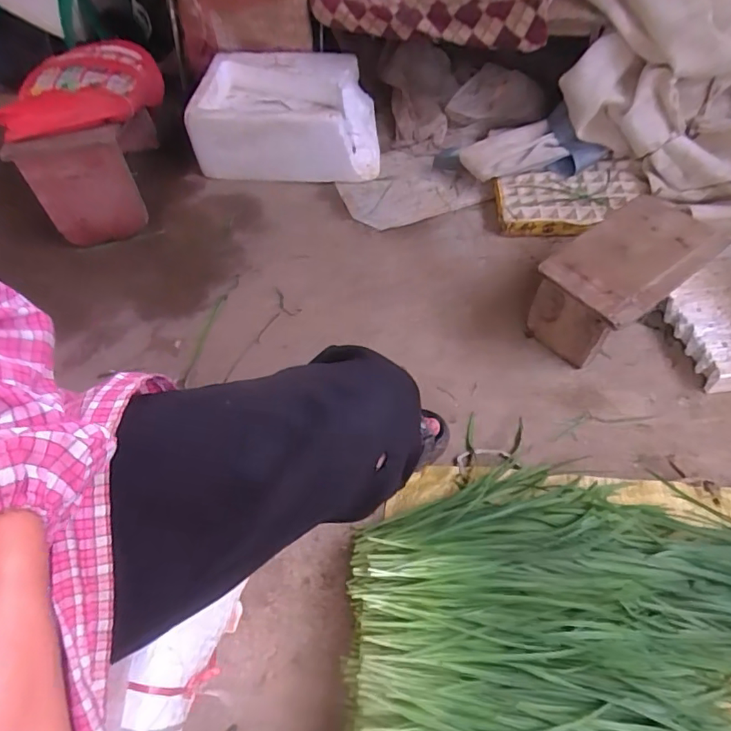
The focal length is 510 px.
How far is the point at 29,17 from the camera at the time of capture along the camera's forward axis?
1371 mm

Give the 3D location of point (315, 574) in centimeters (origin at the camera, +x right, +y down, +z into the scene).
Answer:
(-7.1, 29.1, 73.0)

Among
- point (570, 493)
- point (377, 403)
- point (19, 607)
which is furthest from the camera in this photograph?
point (570, 493)

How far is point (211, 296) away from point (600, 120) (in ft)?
3.113

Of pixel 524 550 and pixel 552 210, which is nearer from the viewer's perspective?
pixel 524 550

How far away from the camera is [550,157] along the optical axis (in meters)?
1.207

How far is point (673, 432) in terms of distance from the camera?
0.844 meters

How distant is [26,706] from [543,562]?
0.604 m

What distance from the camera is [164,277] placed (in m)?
1.119

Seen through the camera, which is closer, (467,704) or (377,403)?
(377,403)

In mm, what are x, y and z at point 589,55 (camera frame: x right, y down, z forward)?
(517, -718, 1176)

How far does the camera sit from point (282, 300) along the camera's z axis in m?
1.028

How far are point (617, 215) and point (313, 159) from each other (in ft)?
2.302

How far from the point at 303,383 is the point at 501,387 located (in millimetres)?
608

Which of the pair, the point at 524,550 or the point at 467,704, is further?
the point at 524,550

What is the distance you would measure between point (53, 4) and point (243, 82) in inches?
22.41

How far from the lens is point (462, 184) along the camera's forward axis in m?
1.295

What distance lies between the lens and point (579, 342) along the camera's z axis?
0.874 metres

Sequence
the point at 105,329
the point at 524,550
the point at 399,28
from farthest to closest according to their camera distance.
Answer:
the point at 399,28 > the point at 105,329 > the point at 524,550

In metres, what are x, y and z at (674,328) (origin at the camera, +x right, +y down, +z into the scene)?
(0.561, -0.070, 0.959)

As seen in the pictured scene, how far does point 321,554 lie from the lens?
74.2 centimetres

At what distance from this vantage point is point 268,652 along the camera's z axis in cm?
67.8

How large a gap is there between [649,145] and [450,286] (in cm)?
58.3
